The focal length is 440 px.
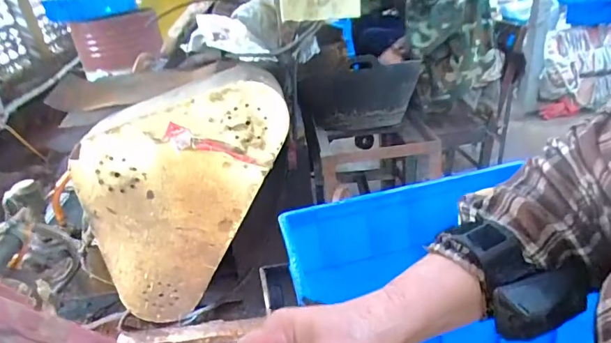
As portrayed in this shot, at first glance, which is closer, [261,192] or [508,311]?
[508,311]

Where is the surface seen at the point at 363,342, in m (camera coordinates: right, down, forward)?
(0.036, 0.107, 0.274)

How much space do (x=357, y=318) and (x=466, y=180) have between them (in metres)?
0.67

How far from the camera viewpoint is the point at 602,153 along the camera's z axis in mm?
300

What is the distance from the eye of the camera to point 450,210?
90.2 cm

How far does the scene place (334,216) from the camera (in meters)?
0.85

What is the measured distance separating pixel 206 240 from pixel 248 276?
0.24m

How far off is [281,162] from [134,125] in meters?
0.42

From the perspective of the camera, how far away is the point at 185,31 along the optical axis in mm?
1401

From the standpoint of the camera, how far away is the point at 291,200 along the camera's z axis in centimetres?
141.7

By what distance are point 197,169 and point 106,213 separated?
30.0 centimetres

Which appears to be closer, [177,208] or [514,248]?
[514,248]

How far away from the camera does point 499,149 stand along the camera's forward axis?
85.37 inches

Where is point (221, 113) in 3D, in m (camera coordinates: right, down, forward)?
(-0.219, -0.150, 1.149)

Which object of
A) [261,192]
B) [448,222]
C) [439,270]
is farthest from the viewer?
[261,192]

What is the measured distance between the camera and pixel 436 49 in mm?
1714

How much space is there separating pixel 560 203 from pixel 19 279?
0.63 meters

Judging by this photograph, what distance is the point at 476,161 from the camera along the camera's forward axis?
220.8 cm

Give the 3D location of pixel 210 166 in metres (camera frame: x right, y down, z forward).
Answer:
(-0.260, -0.014, 1.202)

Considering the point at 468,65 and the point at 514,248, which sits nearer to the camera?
the point at 514,248

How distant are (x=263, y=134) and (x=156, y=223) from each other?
16.36 inches

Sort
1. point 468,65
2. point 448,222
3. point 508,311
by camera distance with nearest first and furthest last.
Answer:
point 508,311
point 448,222
point 468,65

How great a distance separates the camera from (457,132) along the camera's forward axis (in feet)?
6.29
